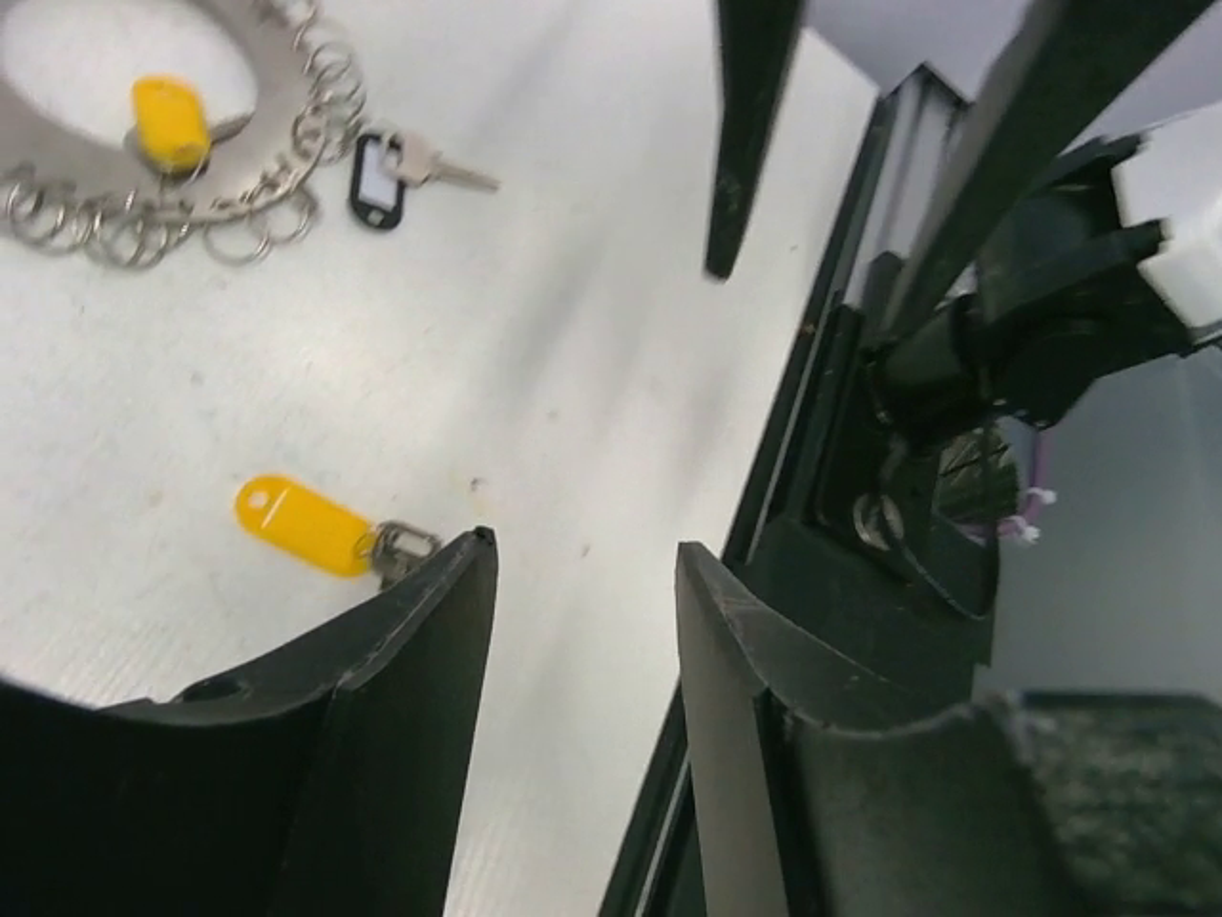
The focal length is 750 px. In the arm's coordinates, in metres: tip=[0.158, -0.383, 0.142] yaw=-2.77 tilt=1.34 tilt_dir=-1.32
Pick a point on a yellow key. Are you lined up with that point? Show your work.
Yellow key: pixel (172, 125)
Going straight down, the gripper lands at: (422, 656)
Gap right in the image ≈ -0.115 m
Gap up in the image ≈ 0.174 m
Image right, in the arm's axes = (cos(yaw), sin(yaw)) = (cos(-2.77), sin(-2.77)) = (-0.932, -0.363)
Image up, in the arm's axes = (-sin(yaw), cos(yaw)) = (0.363, -0.932)
Move = gap right × image right + gap up × image up = -0.115 × (-0.932, -0.363) + 0.174 × (0.363, -0.932) = (0.170, -0.120) m
Target = tip + move = (0.158, -0.383) + (0.170, -0.120) = (0.328, -0.503) m
Distance to move = √(0.170² + (-0.120)²) = 0.208 m
Lined up (within 0.02 m)? 0.208 ≥ 0.02, so no
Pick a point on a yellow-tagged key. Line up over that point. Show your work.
Yellow-tagged key: pixel (281, 511)
Going straight down, the gripper lands at: (422, 656)
Gap right in the image ≈ -0.053 m
Gap up in the image ≈ 0.042 m
Image right, in the arm's axes = (cos(yaw), sin(yaw)) = (cos(-2.77), sin(-2.77)) = (-0.932, -0.363)
Image up, in the arm's axes = (-sin(yaw), cos(yaw)) = (0.363, -0.932)
Move = gap right × image right + gap up × image up = -0.053 × (-0.932, -0.363) + 0.042 × (0.363, -0.932) = (0.065, -0.020) m
Target = tip + move = (0.158, -0.383) + (0.065, -0.020) = (0.223, -0.403) m
Distance to move = √(0.065² + (-0.020)²) = 0.068 m
Already lined up (within 0.02 m)? 0.068 ≥ 0.02, so no
